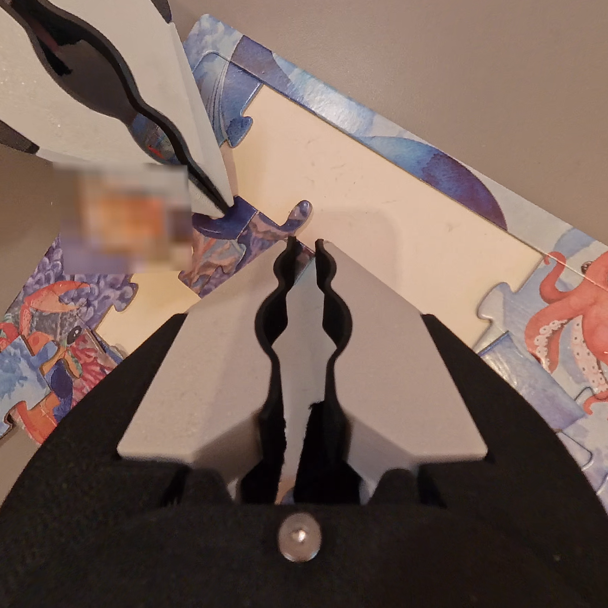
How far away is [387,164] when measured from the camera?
0.15 m

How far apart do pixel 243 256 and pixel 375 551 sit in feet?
0.42

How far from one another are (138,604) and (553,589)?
0.05 meters

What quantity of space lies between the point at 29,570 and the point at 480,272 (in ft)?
0.47

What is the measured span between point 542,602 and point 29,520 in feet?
0.23

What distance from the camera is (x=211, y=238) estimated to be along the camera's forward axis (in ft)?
0.55

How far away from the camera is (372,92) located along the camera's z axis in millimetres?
149

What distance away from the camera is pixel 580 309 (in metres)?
0.13

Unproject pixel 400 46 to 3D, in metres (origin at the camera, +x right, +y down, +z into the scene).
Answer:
(0.040, -0.107, 0.147)

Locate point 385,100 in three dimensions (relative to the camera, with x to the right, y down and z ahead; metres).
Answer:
(0.034, -0.085, 0.148)

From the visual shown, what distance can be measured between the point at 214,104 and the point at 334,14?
0.07m

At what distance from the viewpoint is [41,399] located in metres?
0.19

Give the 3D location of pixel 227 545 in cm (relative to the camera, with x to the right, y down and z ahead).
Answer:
(-1.0, 3.1, 5.1)

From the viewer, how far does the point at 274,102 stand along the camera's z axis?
161mm

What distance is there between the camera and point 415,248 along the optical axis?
14.4 centimetres

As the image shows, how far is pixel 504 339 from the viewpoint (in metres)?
0.14

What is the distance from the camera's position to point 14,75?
0.327 feet
